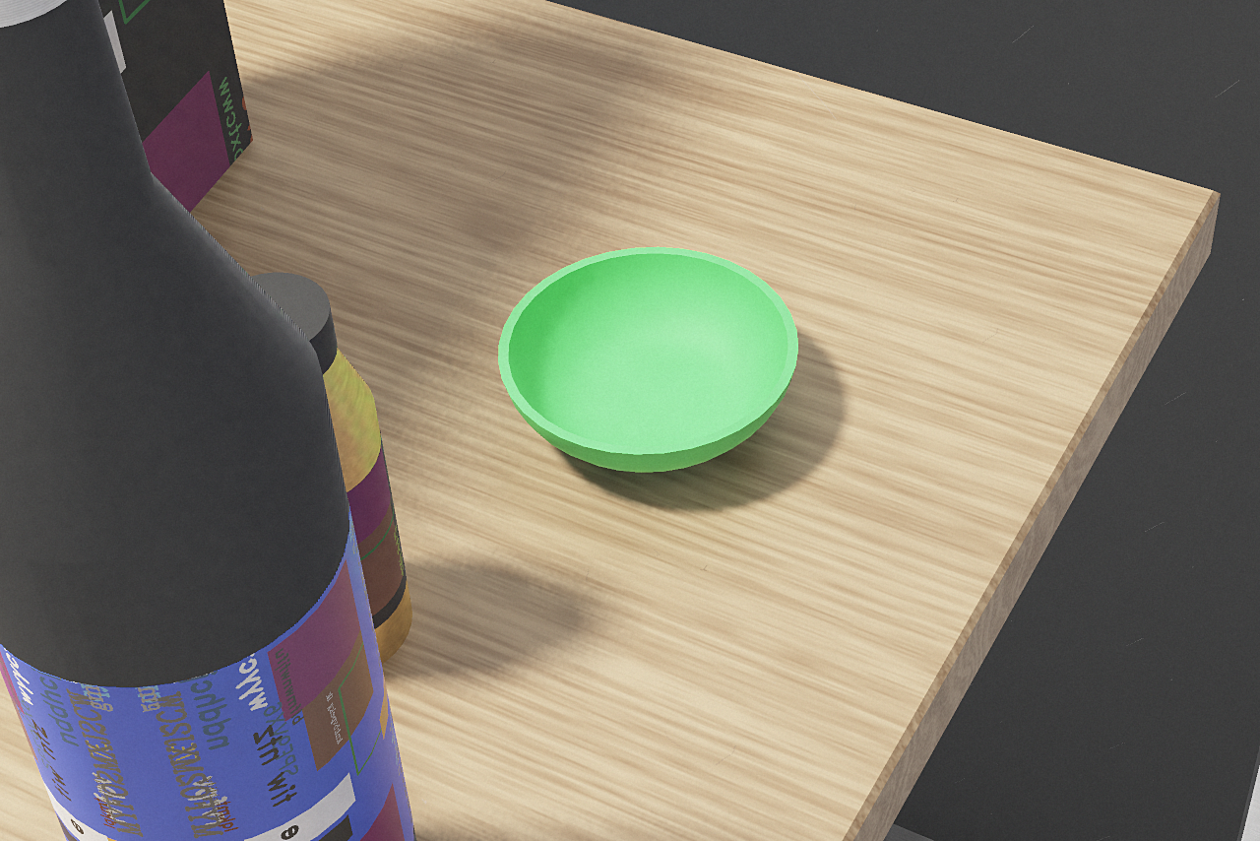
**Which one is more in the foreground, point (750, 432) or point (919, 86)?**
point (750, 432)

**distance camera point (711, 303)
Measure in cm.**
70.3 centimeters

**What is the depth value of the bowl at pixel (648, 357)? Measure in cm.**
70.1 centimeters

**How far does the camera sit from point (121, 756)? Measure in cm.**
45.0 centimeters

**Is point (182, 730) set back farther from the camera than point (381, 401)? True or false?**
false

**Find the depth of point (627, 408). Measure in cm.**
68.6 centimeters

